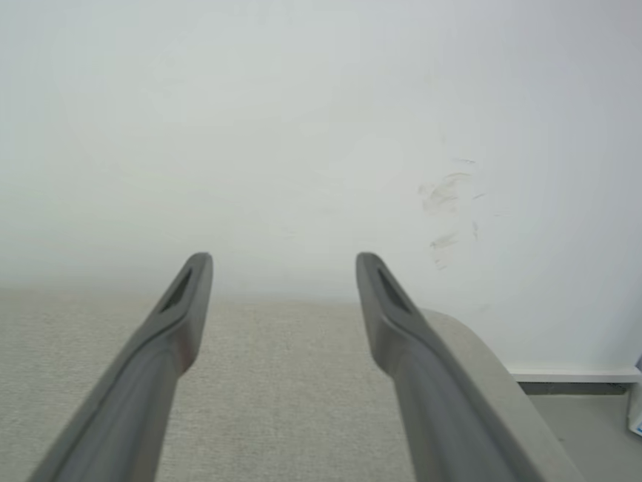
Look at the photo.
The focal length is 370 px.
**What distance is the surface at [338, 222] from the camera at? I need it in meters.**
The depth is 0.632 meters.

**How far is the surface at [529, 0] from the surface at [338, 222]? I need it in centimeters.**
My estimate is 40.5 centimeters.

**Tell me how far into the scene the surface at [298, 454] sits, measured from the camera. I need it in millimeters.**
Maybe 284 millimeters.

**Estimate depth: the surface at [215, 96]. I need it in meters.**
That's 0.524 meters.

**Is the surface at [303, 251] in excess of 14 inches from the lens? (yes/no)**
Yes.

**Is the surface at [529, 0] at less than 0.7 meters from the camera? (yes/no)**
Yes.

